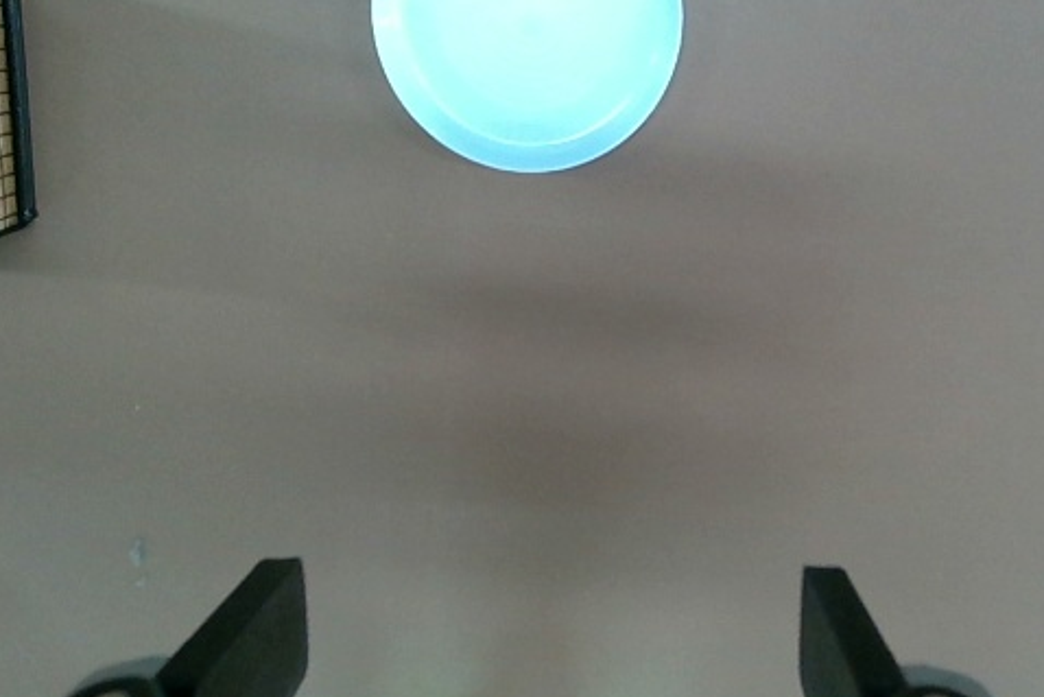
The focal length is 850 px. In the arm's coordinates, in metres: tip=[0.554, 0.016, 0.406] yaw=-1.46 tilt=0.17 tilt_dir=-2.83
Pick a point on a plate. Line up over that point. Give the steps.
Plate: pixel (527, 12)
Spot straight below the gripper: (572, 195)
Offset right in the picture ≈ -0.024 m
Offset up in the picture ≈ 0.116 m
Picture right, in the arm's axes = (cos(yaw), sin(yaw)) = (cos(-1.46), sin(-1.46)) = (0.111, -0.994)
Picture up, in the arm's axes = (-sin(yaw), cos(yaw)) = (0.994, 0.111)
Move = offset right * picture right + offset up * picture up = -0.024 * (0.111, -0.994) + 0.116 * (0.994, 0.111) = (0.113, 0.037) m
New position = tip + move = (0.554, 0.016) + (0.113, 0.037) = (0.667, 0.053) m
Length of the move = sqrt(0.113^2 + 0.037^2) = 0.119 m
Lined up to begin with (within 0.02 m)? 0.119 >= 0.02, so no
